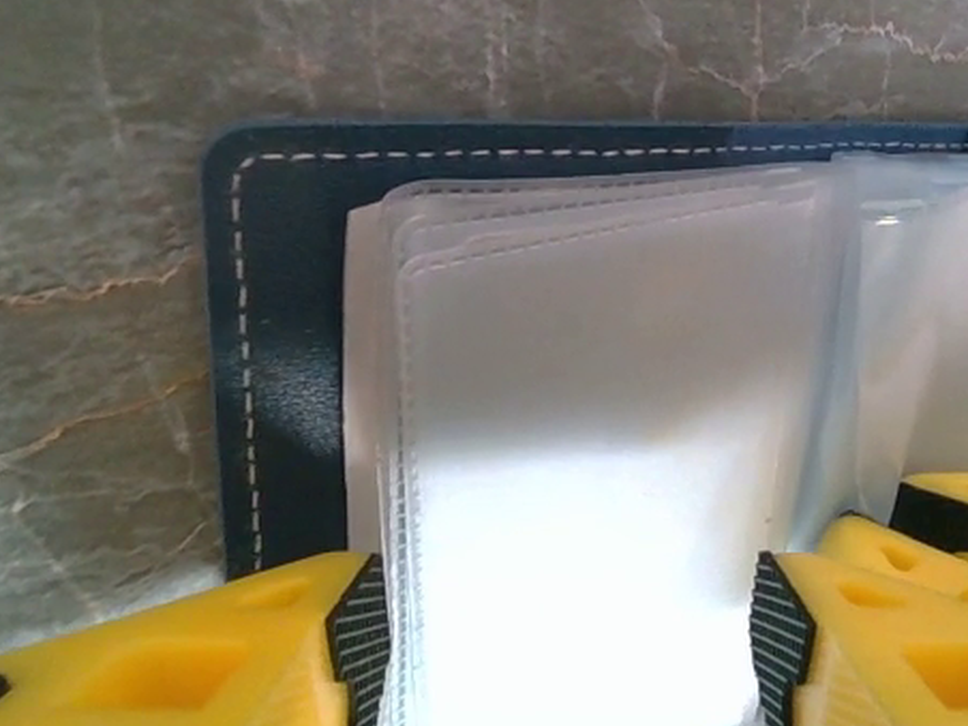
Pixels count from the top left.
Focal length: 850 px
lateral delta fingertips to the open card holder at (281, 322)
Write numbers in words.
left by three centimetres
